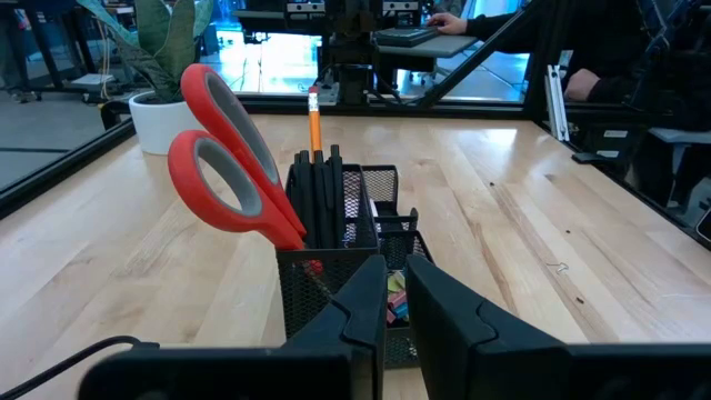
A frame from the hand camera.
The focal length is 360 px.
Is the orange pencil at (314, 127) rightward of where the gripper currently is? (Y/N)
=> N
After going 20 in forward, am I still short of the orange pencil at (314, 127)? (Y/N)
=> N
